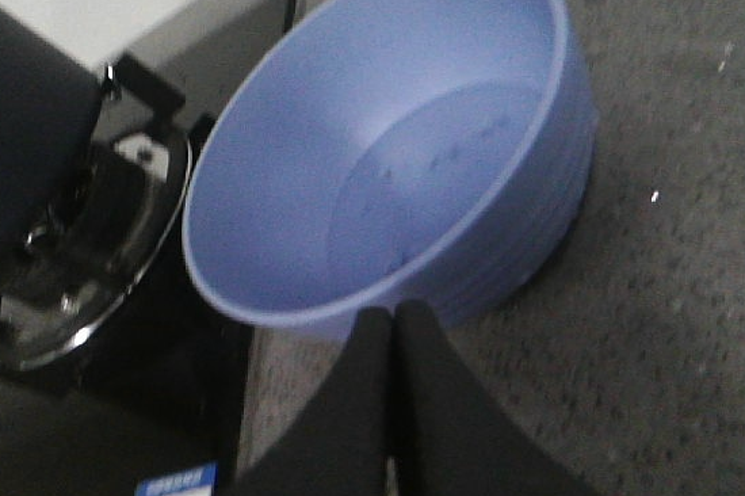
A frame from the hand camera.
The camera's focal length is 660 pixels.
**Forward distance along the gripper's axis, fingertips to the light blue ribbed bowl near <392, 147> (m)? Reply in plain English.**
Projected onto the approach axis, the distance from the fingertips to the light blue ribbed bowl near <392, 147> comes to 0.161m.

